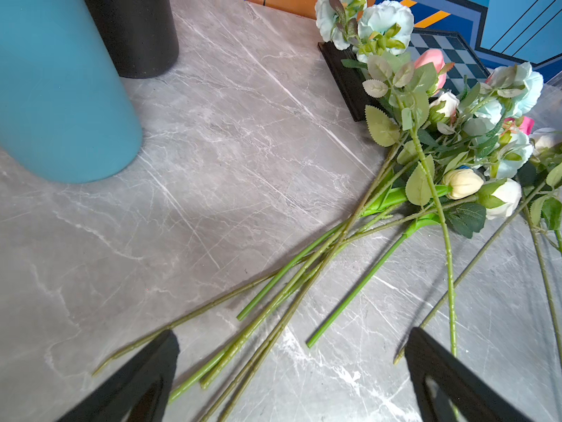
Horizontally, the black vase located at x=135, y=24 is offset from the gripper to the left.
From where the picture was taken, the black vase located at x=135, y=24 is about 23 centimetres away.
